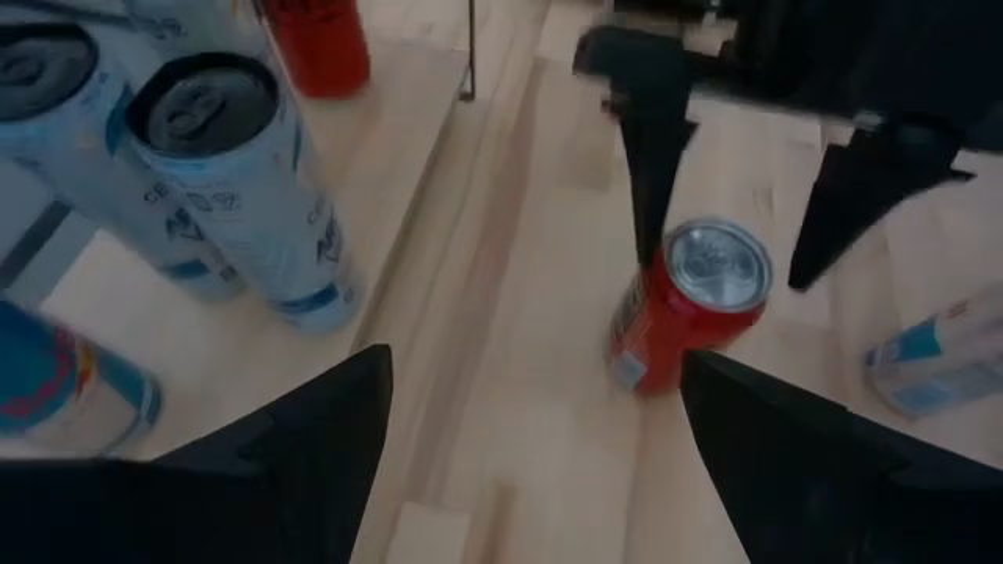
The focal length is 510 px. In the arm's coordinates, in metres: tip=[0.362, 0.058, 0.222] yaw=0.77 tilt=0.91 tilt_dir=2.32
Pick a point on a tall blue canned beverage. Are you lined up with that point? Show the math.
Tall blue canned beverage: at (213, 119)
Going straight down, the gripper lands at: (515, 523)
Error right in the image ~ -0.115 m
Error up in the image ~ 0.107 m
Image right, in the arm's axes = (cos(yaw), sin(yaw)) = (cos(0.77), sin(0.77)) = (0.718, 0.696)
Image up, in the arm's axes = (-sin(yaw), cos(yaw)) = (-0.696, 0.718)
Move = error right * image right + error up * image up = -0.115 * (0.718, 0.696) + 0.107 * (-0.696, 0.718) = (-0.157, -0.003) m
Target = tip + move = (0.362, 0.058) + (-0.157, -0.003) = (0.205, 0.055) m
Distance to move = sqrt((-0.157)**2 + (-0.003)**2) = 0.157 m
Lined up (within 0.02 m)? 0.157 >= 0.02, so no
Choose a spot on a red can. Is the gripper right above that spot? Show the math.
Red can: at (318, 33)
Going straight down, the gripper lands at: (515, 523)
Error right in the image ~ -0.136 m
Error up in the image ~ 0.292 m
Image right, in the arm's axes = (cos(yaw), sin(yaw)) = (cos(0.77), sin(0.77)) = (0.718, 0.696)
Image up, in the arm's axes = (-sin(yaw), cos(yaw)) = (-0.696, 0.718)
Move = error right * image right + error up * image up = -0.136 * (0.718, 0.696) + 0.292 * (-0.696, 0.718) = (-0.301, 0.115) m
Target = tip + move = (0.362, 0.058) + (-0.301, 0.115) = (0.061, 0.173) m
Distance to move = sqrt((-0.301)**2 + 0.115**2) = 0.322 m
Lined up (within 0.02 m)? 0.322 >= 0.02, so no
